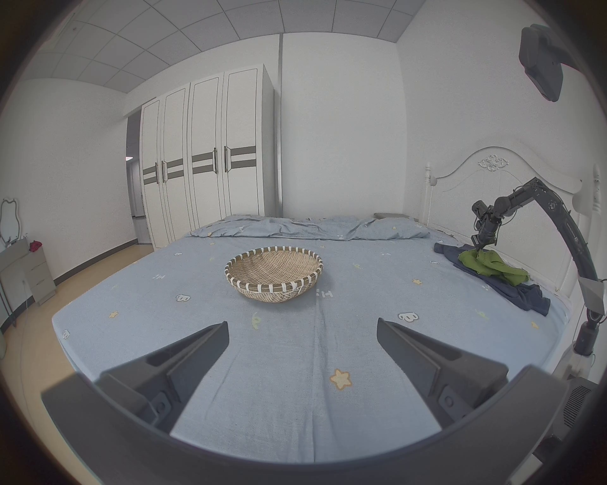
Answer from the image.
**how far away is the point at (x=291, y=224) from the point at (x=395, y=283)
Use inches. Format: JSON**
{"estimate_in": 27.3}

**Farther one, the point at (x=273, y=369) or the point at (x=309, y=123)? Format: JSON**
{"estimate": "point at (x=309, y=123)"}

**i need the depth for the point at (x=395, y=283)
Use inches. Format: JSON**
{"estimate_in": 19.0}

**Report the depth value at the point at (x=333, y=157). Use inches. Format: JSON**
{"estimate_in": 69.2}

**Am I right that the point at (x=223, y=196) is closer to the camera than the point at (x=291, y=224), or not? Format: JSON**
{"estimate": false}

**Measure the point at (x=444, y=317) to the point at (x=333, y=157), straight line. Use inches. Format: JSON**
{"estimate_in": 73.7}

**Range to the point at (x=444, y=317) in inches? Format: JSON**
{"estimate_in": 12.3}

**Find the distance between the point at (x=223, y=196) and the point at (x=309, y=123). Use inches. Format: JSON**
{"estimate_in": 50.3}

